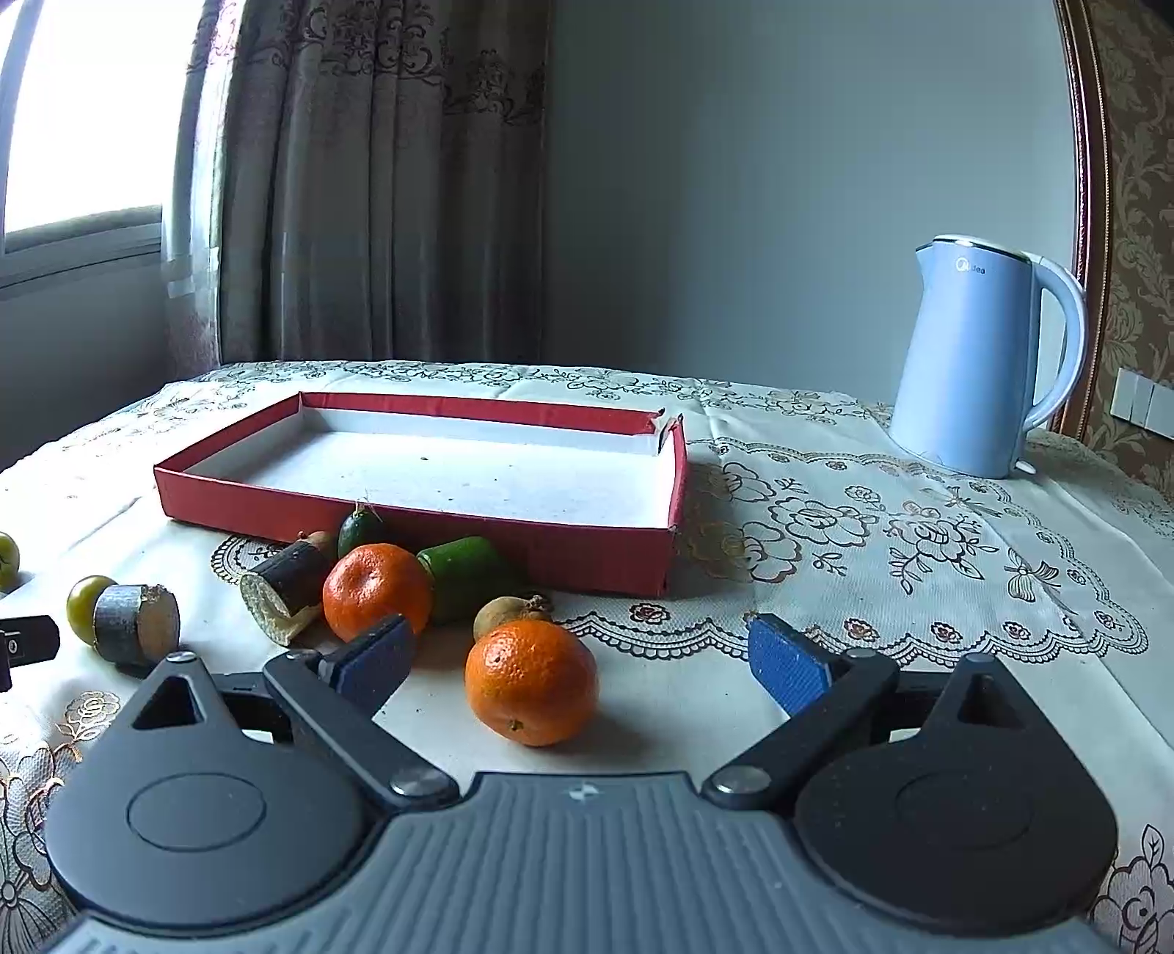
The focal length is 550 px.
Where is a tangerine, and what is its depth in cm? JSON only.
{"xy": [532, 680], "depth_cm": 15.4}
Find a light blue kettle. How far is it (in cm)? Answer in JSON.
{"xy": [963, 412], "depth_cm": 42.6}
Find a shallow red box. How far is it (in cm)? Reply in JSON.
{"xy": [577, 492], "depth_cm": 34.9}
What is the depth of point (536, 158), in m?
1.205
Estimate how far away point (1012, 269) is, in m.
0.360
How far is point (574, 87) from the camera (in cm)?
110.7
